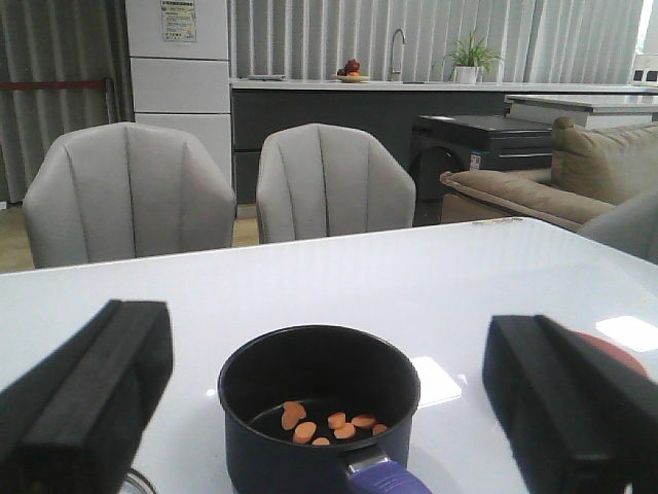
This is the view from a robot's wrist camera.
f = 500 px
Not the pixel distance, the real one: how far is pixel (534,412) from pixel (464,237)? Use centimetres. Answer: ~98.4 centimetres
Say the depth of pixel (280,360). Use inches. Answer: ~19.6 inches
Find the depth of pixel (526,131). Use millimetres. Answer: ~2100 millimetres
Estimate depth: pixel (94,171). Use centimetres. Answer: ~123.9 centimetres
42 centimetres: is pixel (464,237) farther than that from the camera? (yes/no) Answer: yes
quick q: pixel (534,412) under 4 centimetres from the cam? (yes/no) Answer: no
